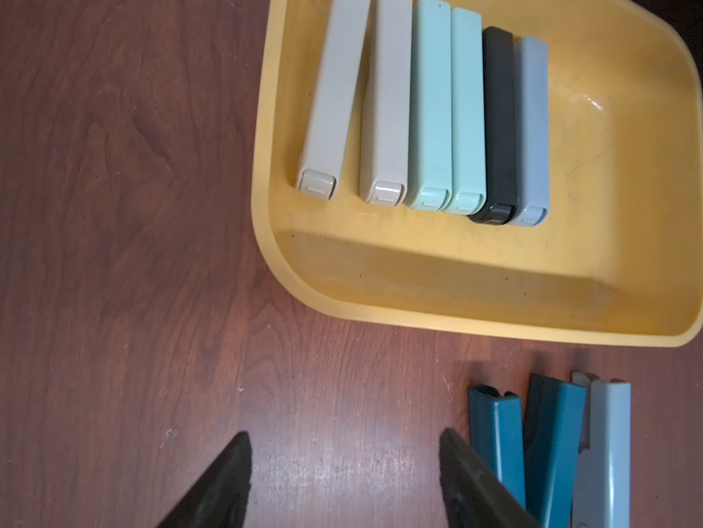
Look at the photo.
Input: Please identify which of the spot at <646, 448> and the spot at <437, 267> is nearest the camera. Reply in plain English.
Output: The spot at <437, 267> is the nearer one.
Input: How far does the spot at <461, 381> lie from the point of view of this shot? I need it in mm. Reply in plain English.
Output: Roughly 241 mm.
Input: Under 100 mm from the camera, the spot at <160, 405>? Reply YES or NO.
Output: NO
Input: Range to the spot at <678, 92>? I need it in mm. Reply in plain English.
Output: I'd say 260 mm.
